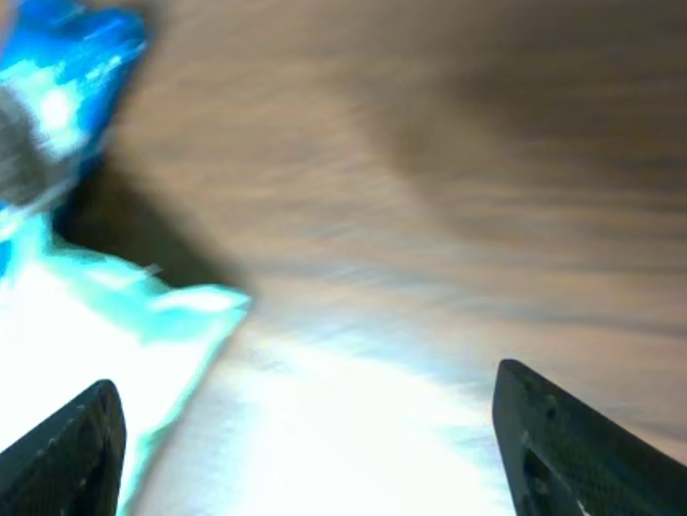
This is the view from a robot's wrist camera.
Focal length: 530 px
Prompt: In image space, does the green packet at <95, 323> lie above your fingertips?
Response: yes

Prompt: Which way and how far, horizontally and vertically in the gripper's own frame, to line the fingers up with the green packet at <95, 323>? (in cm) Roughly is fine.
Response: left by 7cm and down by 4cm

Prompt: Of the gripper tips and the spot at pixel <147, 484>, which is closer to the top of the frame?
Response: the gripper tips

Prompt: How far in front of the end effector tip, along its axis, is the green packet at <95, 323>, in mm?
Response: 84mm

